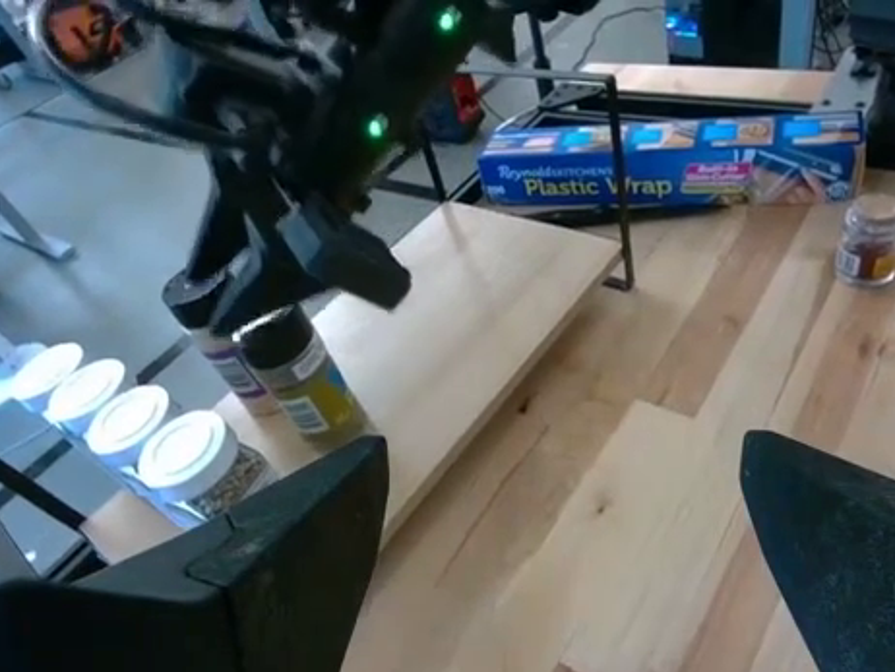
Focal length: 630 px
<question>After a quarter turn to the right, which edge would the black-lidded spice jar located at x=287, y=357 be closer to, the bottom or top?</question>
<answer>Top</answer>
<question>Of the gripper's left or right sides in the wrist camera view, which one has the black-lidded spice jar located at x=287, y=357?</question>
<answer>Left</answer>
